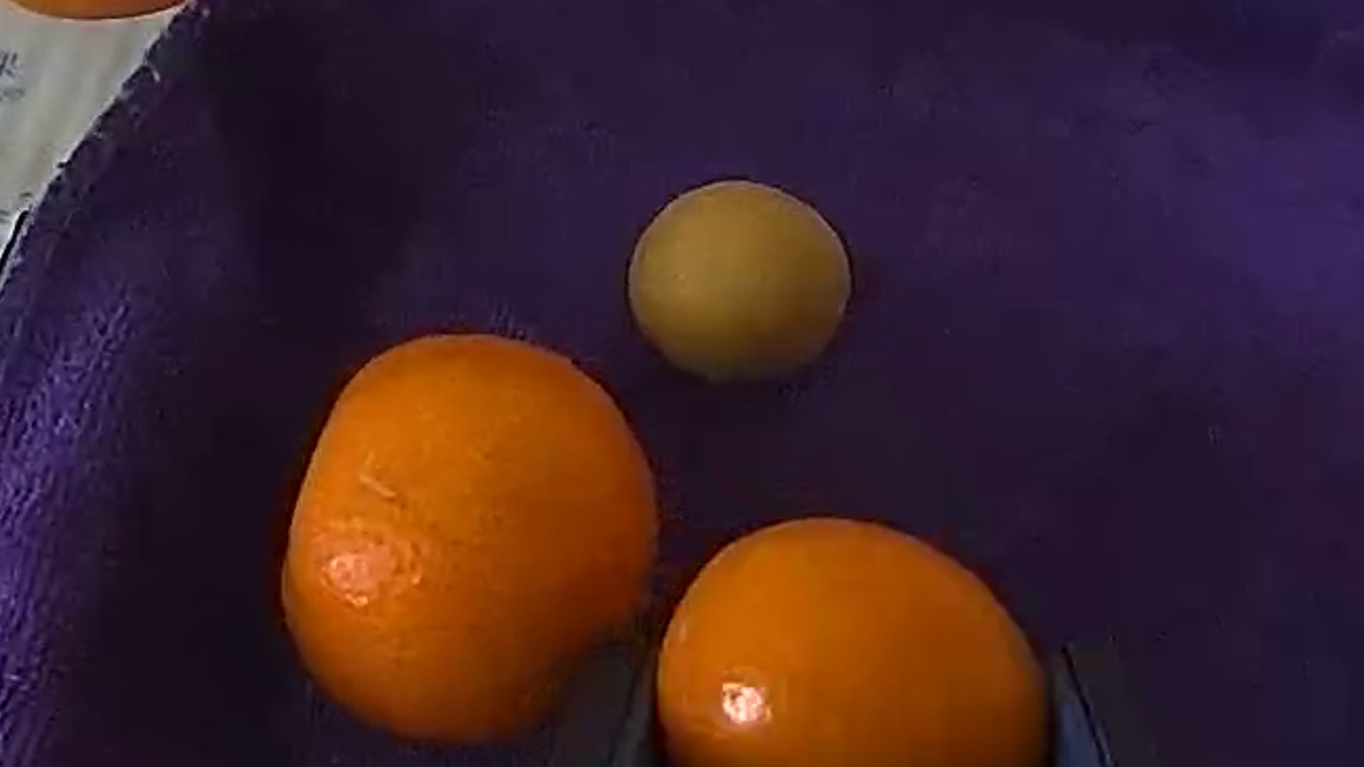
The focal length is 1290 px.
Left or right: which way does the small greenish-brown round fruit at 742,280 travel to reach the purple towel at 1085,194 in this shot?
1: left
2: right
2
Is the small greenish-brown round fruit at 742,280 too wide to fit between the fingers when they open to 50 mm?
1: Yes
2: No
2
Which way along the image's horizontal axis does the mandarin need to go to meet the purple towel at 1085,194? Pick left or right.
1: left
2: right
2
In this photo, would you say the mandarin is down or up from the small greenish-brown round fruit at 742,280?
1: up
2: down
2
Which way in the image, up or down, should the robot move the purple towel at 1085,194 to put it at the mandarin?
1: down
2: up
1
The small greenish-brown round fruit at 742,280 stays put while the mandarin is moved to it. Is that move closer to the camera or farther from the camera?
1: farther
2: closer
1
